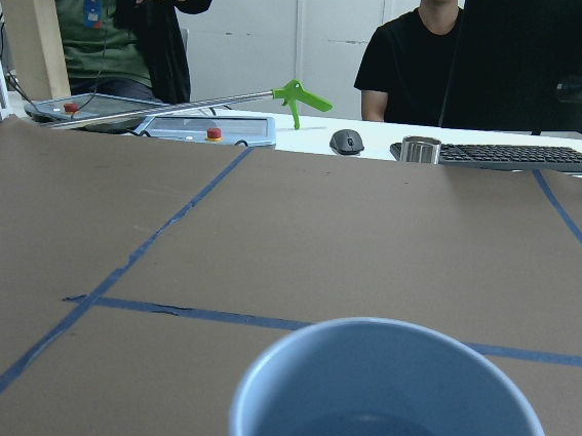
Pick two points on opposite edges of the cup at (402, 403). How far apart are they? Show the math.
Actual size ≈ 7.8 cm
Opposite edges: (232, 403), (529, 403)
Size in pixels = 529 − 232 = 297 px
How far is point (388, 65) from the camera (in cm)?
160.4
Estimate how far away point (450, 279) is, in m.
0.39
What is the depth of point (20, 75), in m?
1.29
